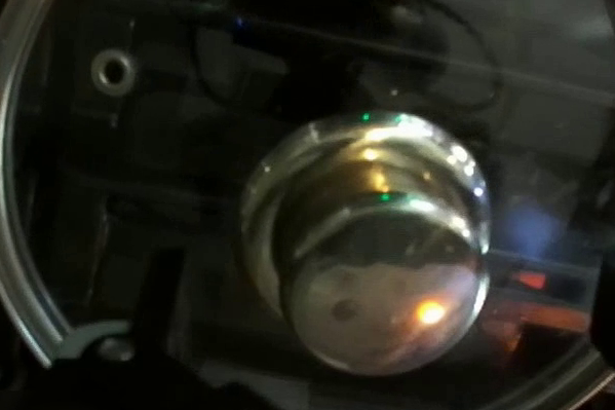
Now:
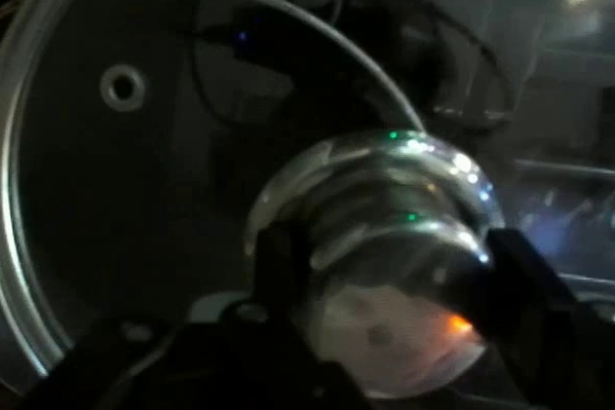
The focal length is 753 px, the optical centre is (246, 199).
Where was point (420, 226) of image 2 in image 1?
moved
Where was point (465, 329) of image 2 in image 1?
moved
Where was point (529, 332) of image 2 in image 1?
on the gripper
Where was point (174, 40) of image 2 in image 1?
moved
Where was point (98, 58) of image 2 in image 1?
moved
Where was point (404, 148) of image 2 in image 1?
moved
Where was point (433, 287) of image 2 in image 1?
moved
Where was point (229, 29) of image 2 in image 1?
moved
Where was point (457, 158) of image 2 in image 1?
moved
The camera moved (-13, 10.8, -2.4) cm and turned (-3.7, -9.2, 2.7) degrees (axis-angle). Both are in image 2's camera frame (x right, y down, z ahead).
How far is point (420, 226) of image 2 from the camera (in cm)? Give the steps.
Match in image 1: it moved, so can't triangulate
Depth by eye ≈ 14.6 cm
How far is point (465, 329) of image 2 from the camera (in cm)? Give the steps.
Match in image 1: it moved, so can't triangulate
Depth by eye ≈ 15.4 cm
